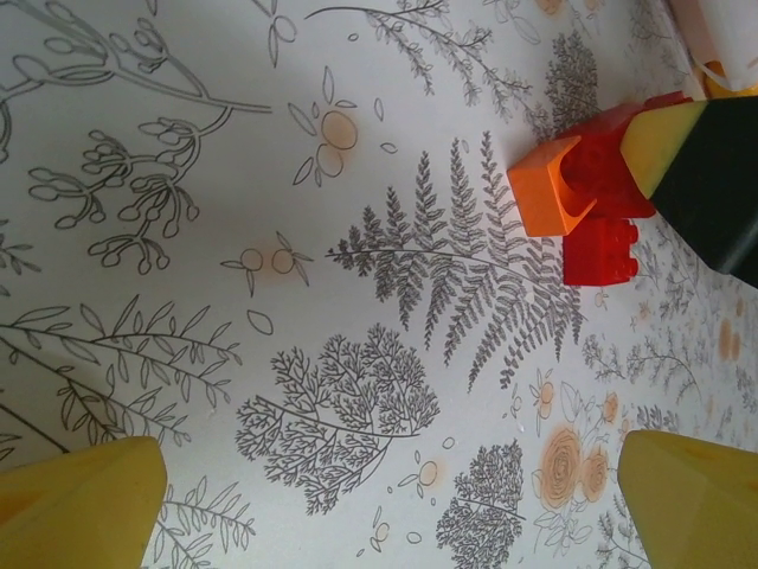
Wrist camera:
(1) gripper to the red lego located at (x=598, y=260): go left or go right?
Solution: right
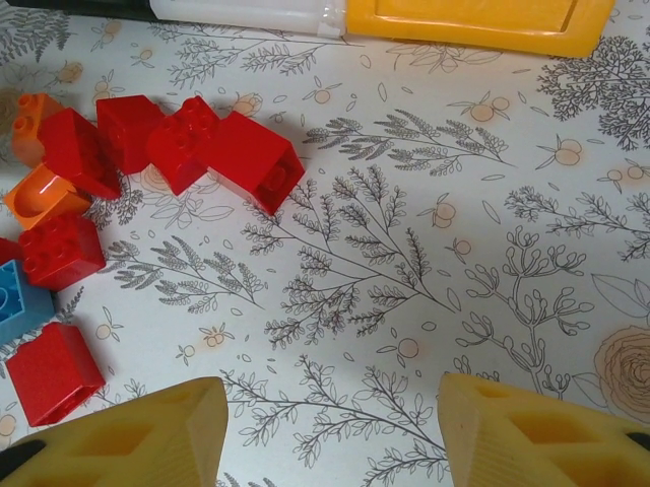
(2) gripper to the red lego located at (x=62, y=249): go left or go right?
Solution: left
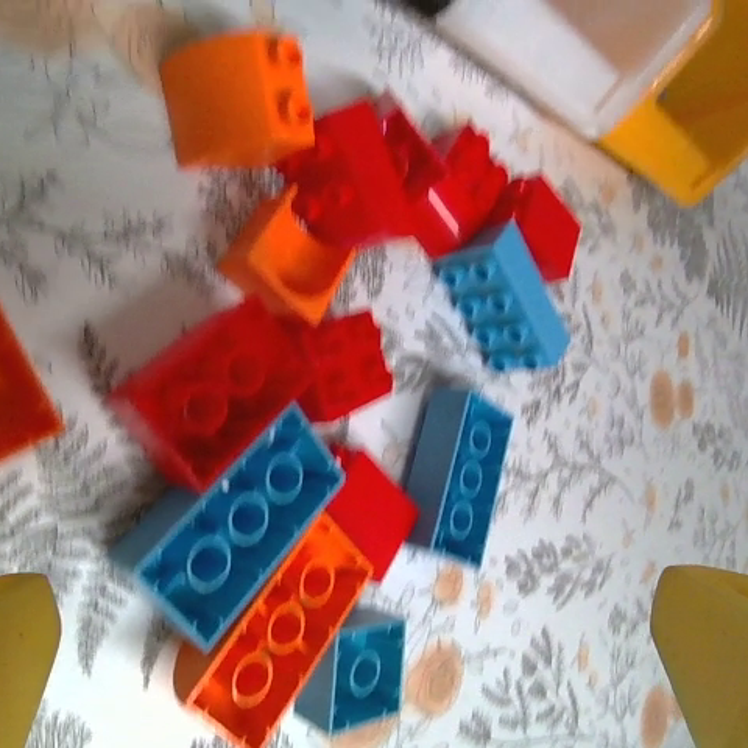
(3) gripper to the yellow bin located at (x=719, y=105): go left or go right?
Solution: right
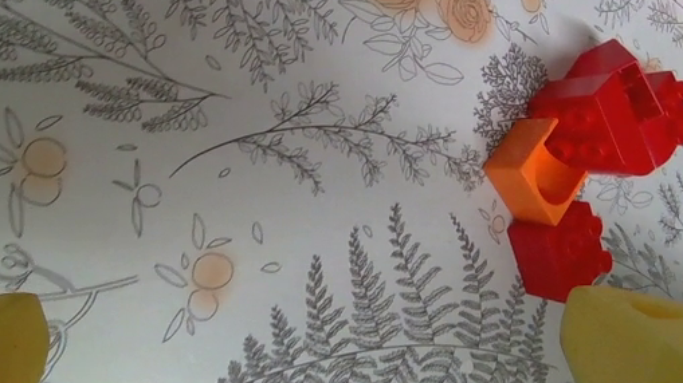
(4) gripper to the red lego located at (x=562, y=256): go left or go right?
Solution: right
